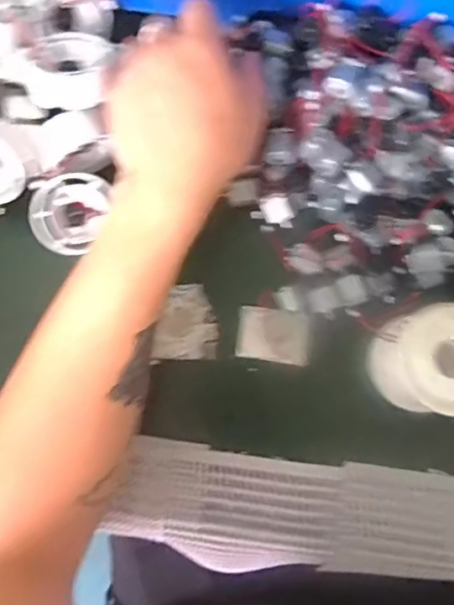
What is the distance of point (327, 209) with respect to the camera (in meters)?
0.40

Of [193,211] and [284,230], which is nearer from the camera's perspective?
[193,211]

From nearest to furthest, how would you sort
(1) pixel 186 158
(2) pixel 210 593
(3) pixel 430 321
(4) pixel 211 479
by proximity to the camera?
(1) pixel 186 158, (3) pixel 430 321, (4) pixel 211 479, (2) pixel 210 593

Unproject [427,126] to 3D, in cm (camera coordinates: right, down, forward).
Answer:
(13.7, -12.1, 39.8)

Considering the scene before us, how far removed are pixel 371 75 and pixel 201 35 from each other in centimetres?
12.1

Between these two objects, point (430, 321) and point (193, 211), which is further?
point (430, 321)

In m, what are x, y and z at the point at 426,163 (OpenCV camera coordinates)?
(0.131, -0.092, 0.384)

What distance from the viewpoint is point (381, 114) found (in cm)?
39.2

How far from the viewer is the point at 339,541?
0.39 metres

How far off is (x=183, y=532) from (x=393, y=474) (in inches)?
5.70

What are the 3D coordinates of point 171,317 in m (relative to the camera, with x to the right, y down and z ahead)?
(-0.040, 0.010, 0.410)

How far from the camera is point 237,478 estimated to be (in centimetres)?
39.3

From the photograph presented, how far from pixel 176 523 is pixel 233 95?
271 millimetres

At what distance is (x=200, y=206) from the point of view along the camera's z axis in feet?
1.02

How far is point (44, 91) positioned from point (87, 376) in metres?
0.19

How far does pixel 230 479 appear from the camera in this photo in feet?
1.29

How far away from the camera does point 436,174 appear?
0.39 metres

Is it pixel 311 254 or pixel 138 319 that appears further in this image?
pixel 311 254

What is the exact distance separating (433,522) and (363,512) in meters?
0.04

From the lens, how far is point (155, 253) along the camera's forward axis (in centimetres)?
30.6

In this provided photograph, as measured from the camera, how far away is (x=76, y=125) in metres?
0.37

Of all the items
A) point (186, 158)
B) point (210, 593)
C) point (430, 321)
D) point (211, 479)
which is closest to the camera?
point (186, 158)
